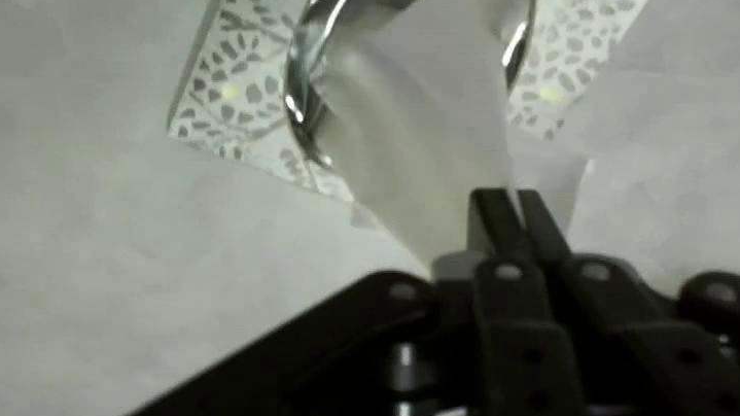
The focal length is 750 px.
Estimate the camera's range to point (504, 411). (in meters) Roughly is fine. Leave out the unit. 0.09
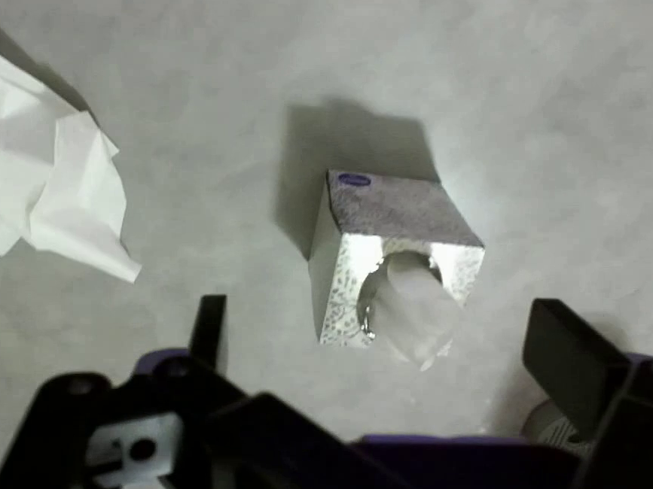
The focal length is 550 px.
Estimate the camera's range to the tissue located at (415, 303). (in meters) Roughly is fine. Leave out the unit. 0.43
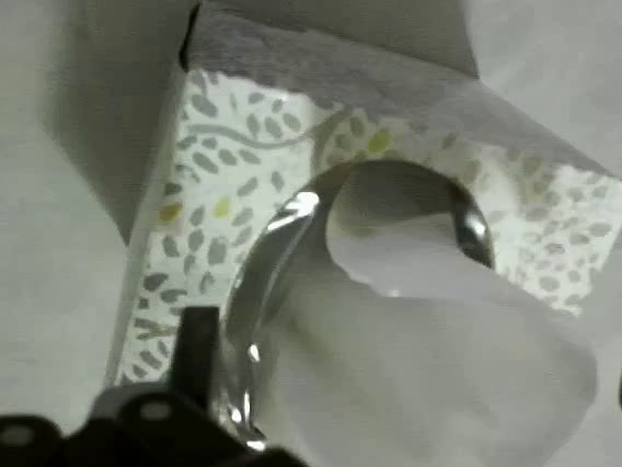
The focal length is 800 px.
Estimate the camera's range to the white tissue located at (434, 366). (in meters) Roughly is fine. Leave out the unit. 0.18
